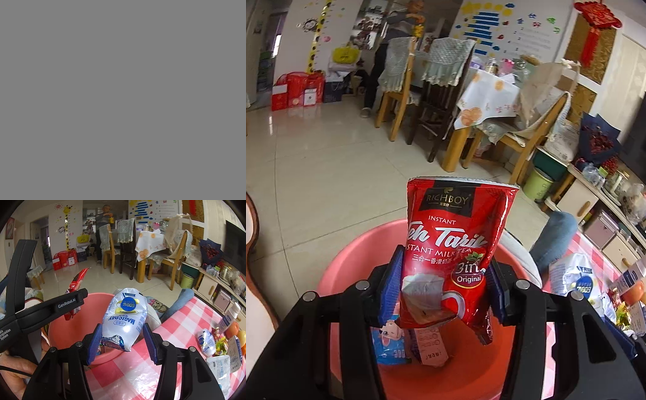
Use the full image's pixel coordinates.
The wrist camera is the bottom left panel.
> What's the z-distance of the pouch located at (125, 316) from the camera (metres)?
~0.115m
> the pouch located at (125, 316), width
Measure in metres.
~0.052m
